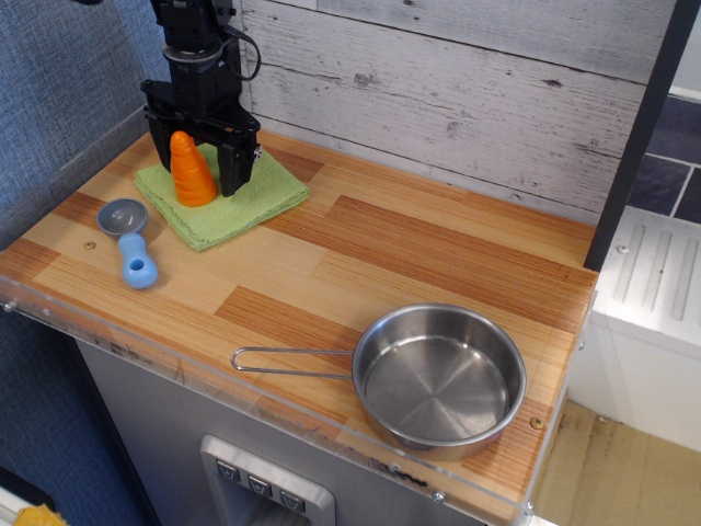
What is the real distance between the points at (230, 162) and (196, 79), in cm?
6.3
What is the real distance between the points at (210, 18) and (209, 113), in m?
0.066
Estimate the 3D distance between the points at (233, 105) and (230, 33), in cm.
4.9
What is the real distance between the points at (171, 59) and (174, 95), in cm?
3.8
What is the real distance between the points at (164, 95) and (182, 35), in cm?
6.6
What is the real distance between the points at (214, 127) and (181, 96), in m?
0.035
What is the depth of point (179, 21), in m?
0.423
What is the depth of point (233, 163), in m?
0.479
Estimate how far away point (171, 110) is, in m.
0.502
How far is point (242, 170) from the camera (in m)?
0.510
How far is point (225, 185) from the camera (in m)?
0.501
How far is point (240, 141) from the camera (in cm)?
47.4
